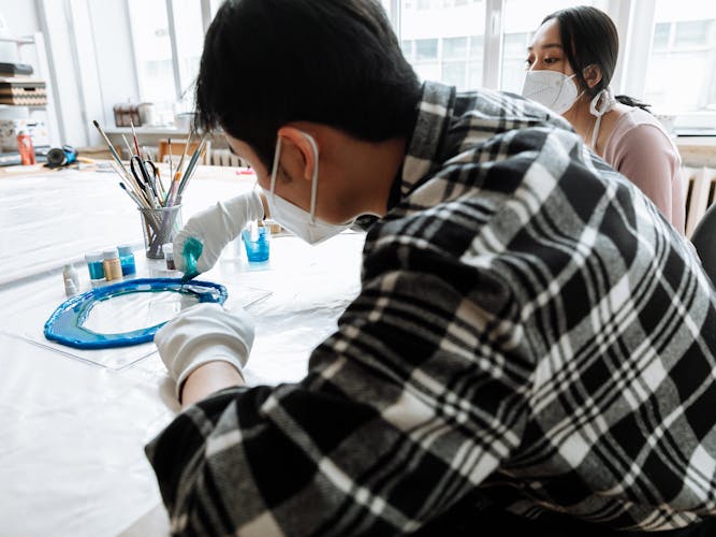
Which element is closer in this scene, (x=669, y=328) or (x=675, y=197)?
(x=669, y=328)

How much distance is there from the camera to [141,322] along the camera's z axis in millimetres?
800

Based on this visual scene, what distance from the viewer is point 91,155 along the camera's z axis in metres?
3.78

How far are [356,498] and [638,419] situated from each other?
26cm

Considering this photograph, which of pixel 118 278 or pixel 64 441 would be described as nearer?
pixel 64 441

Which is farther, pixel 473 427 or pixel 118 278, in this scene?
pixel 118 278

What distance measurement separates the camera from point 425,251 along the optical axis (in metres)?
0.36

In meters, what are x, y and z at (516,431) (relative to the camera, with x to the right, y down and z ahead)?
(0.11, 0.12, 0.37)

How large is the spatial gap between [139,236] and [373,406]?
3.74ft

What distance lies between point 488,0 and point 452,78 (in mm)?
434

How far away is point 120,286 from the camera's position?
3.05ft

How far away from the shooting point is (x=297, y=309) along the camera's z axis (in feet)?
2.82

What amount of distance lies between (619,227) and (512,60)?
2.67 meters

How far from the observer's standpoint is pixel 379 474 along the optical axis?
35 cm

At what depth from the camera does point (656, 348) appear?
1.47ft

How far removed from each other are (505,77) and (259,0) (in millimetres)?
2641

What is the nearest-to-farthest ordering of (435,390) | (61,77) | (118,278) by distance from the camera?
(435,390) → (118,278) → (61,77)

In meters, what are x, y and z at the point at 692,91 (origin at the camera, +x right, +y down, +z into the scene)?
(1.59, -0.84, 2.51)

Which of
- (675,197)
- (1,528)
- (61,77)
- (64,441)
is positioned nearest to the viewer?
(1,528)

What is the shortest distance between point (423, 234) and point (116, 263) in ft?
2.66

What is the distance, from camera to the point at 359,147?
21.6 inches

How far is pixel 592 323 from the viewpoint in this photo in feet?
1.31

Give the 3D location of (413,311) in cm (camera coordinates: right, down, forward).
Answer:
(4, 3, 36)
